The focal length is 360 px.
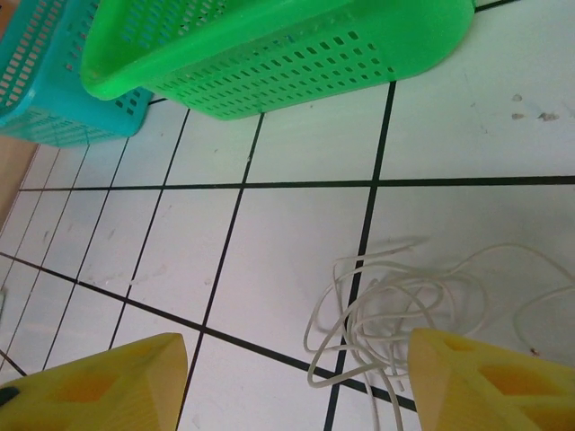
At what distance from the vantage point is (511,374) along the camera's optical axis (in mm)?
70

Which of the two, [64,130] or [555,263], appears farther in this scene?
[64,130]

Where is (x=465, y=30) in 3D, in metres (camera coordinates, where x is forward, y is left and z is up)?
(0.177, -0.090, 0.095)

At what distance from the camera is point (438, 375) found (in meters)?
0.075

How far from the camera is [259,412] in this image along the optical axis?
186 millimetres

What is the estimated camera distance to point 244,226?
0.777 ft

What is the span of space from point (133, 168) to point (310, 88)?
0.225m

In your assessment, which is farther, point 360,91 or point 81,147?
point 81,147

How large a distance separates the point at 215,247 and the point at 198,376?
3.28 inches

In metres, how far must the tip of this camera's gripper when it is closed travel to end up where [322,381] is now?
0.092

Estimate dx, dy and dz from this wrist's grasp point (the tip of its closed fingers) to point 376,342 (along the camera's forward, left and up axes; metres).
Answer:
(0.070, -0.039, -0.022)

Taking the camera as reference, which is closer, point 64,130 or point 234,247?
point 234,247

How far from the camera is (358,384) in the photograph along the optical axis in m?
0.161

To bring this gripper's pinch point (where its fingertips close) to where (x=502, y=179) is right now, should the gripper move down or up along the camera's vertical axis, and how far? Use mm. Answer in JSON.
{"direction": "up", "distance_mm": 52}

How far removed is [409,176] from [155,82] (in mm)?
157

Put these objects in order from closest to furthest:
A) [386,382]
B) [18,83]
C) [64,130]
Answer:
[386,382]
[64,130]
[18,83]

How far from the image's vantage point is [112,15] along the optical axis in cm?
25.0

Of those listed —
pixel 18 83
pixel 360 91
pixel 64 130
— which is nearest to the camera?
pixel 360 91

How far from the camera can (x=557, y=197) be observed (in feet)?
0.458

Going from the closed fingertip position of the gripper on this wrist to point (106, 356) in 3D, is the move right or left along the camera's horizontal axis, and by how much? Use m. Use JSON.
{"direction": "left", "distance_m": 0.041}

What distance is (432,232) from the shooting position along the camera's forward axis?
0.538 feet

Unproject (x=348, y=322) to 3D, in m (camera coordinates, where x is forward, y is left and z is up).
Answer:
(0.174, -0.030, -0.051)

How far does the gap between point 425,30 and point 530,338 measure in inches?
5.37

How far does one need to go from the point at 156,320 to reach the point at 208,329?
2.24 inches

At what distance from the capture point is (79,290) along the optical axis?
1.120 ft

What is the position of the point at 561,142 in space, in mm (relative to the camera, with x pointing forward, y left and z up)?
(145, -113, 32)

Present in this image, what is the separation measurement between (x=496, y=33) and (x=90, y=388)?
0.220m
